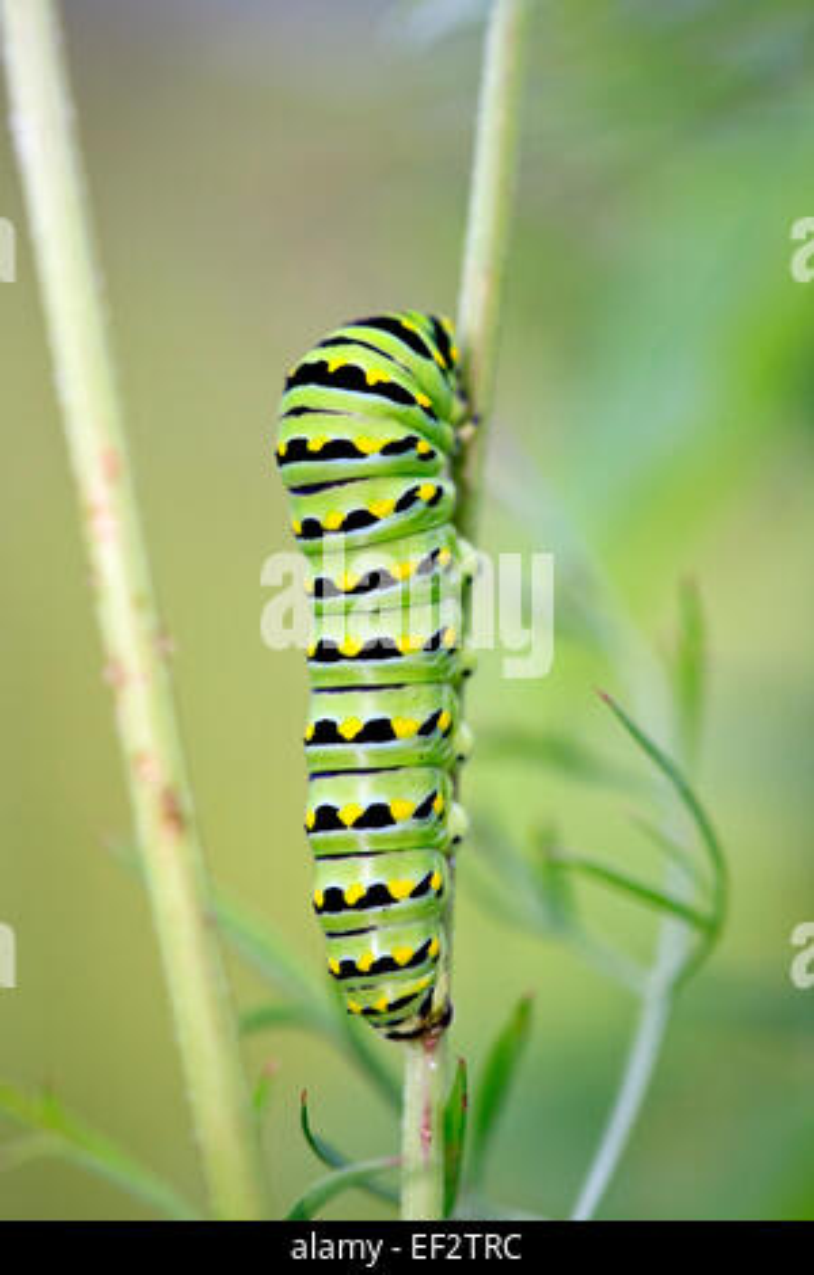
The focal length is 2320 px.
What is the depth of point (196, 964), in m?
0.13
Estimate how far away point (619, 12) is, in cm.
17.9
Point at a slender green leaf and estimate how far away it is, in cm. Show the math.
Location: (698, 826)
Endpoints: (609, 695), (717, 939)
Apparent span = sqrt((717 - 609)**2 + (939 - 695)**2) = 267 px
True span ~ 1.6 cm
Depth = focal length * true span / apparent span = 2320 * 1.6 / 267 = 13.9 cm
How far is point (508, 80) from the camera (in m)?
0.13
